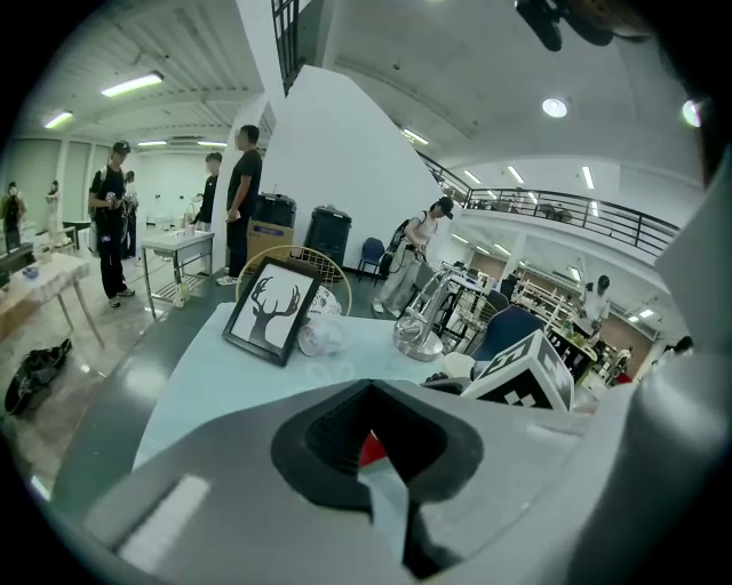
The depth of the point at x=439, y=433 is 0.053 meters.
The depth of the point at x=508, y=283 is 2.630 meters.
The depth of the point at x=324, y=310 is 0.849 meters.
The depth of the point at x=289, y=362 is 0.304 meters.
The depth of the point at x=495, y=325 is 1.073 meters.
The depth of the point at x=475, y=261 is 4.333 meters.
